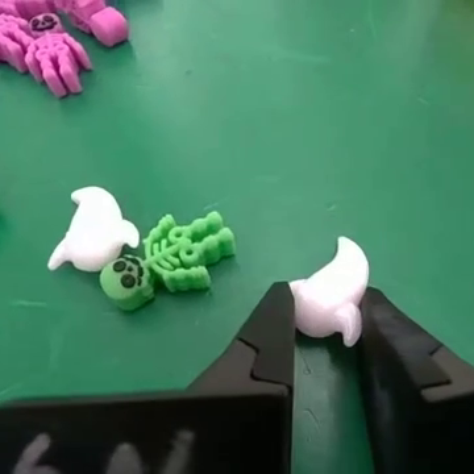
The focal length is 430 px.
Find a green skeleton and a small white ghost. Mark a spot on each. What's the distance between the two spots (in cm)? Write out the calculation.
Green skeleton: pixel (167, 260), depth ≈ 10.7 cm
Small white ghost: pixel (332, 292), depth ≈ 10.0 cm
Offset across the image ≈ 4.1 cm
Depth offset = 10.7 − 10.0 = 0.7 cm
Straight-line distance = √(offset across the image² + depth offset²) = √(4.1² + 0.7²) = 4.2 cm
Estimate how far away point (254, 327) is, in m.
0.082
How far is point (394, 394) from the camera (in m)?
0.073
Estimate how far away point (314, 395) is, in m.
0.098
